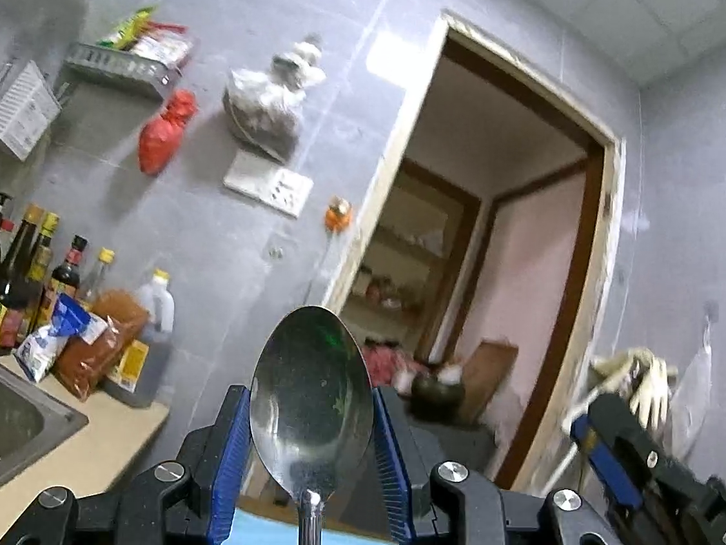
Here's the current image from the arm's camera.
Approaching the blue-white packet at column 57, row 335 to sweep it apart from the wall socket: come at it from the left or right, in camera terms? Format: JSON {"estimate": "right"}
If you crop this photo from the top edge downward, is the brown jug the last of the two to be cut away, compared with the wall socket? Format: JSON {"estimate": "yes"}
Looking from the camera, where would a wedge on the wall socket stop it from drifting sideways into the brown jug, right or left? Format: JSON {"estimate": "left"}
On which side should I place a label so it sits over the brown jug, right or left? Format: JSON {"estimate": "left"}
